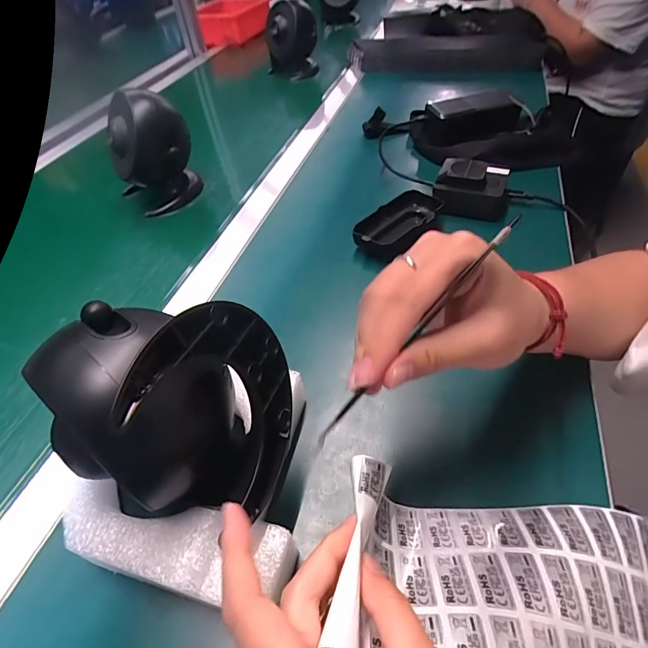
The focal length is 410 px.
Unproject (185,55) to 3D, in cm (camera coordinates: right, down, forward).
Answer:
(-36.3, -70.3, 105.8)

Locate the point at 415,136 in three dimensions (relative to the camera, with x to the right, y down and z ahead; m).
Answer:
(0.137, -0.281, 0.608)

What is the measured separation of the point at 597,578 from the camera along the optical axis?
8.77 inches

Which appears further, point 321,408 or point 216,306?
point 321,408

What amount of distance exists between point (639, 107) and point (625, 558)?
132.4cm

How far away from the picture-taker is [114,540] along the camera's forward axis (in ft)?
0.76

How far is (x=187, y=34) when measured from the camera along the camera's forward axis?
102.1cm

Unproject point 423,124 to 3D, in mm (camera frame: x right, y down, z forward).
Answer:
(141, -282, 573)

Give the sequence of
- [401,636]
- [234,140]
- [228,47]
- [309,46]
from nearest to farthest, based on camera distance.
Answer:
[401,636] → [309,46] → [228,47] → [234,140]

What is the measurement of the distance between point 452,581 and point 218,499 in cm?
13.5

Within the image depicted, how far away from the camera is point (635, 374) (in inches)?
11.03

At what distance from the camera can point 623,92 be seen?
107.5 cm

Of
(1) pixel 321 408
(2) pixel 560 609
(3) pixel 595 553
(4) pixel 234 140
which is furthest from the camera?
(4) pixel 234 140

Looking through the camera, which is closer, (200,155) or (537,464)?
(537,464)

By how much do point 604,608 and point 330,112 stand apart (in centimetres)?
260.7

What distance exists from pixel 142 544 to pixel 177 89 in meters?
1.23

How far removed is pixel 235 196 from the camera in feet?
4.18

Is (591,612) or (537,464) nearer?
(591,612)

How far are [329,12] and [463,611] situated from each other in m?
1.35

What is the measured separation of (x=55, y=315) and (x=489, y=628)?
17.77 inches

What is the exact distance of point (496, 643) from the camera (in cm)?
18.7

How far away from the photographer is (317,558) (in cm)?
19.1

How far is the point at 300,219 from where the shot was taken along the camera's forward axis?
51.5cm
